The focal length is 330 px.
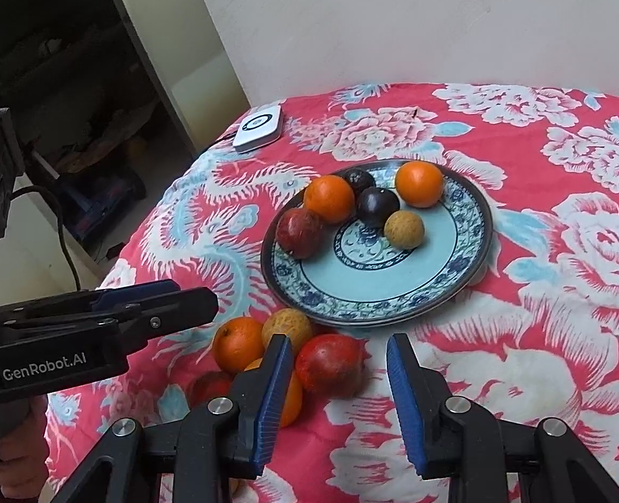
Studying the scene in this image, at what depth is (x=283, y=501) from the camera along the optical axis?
0.119 meters

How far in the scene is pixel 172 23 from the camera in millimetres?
1149

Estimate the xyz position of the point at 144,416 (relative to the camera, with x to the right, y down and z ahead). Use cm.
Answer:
(-11.0, 10.5, 17.6)

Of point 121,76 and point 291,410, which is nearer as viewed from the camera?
point 291,410

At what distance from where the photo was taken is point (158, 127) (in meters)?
2.533

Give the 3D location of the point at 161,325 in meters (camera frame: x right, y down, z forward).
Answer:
(-0.067, 0.033, 0.135)

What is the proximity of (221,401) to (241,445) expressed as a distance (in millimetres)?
15

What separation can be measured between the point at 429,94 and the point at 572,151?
0.188 metres

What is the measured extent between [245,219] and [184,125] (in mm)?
1364

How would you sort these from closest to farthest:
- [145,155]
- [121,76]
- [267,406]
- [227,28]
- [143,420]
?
[267,406] < [143,420] < [227,28] < [145,155] < [121,76]

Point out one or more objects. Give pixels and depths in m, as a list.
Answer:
- nearby loose orange [238, 344]: 0.160 m
- red fruit [330, 363]: 0.135 m

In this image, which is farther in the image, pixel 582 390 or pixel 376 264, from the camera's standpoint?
pixel 376 264

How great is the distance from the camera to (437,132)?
28.1 cm

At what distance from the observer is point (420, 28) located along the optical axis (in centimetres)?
31.3

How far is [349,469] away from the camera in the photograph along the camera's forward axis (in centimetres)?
12.1

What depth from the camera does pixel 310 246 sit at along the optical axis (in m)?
0.200

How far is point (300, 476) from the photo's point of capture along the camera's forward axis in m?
0.125

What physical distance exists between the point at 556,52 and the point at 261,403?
44.0 centimetres
